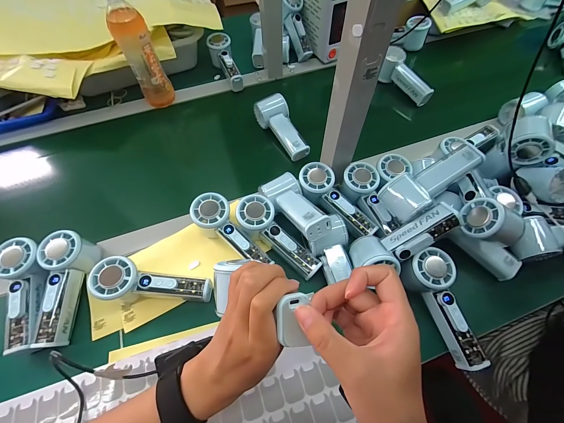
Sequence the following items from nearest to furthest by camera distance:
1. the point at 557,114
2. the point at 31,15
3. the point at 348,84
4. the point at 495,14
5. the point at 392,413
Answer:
the point at 392,413
the point at 348,84
the point at 557,114
the point at 31,15
the point at 495,14

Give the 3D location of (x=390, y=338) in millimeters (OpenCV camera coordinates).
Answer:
(74, 86, 182)

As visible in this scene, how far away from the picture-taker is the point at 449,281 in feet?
1.167

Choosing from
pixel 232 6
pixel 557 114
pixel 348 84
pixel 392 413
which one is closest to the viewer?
pixel 392 413

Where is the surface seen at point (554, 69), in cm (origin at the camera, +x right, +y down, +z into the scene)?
(67.9, -35.4, 66.5)

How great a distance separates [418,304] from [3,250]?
592 millimetres

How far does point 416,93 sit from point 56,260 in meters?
0.727

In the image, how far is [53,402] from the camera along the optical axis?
328mm

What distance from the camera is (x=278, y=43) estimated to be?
1.932 feet

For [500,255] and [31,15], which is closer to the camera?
[500,255]

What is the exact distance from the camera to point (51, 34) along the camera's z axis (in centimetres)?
54.9

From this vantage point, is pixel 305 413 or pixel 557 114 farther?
pixel 557 114

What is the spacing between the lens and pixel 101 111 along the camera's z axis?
617 millimetres

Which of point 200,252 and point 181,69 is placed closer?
point 200,252

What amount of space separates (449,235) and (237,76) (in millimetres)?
534

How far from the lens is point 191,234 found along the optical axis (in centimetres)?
44.8

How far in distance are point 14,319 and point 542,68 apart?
3.963ft

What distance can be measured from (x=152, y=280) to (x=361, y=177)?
0.347 metres

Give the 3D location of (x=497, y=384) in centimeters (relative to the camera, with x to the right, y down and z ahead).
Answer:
(41.4, 33.2, 51.1)

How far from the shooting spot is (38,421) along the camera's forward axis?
0.320 m

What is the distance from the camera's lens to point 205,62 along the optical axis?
2.230ft

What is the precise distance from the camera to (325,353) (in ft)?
0.604

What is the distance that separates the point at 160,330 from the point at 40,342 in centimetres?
14.1
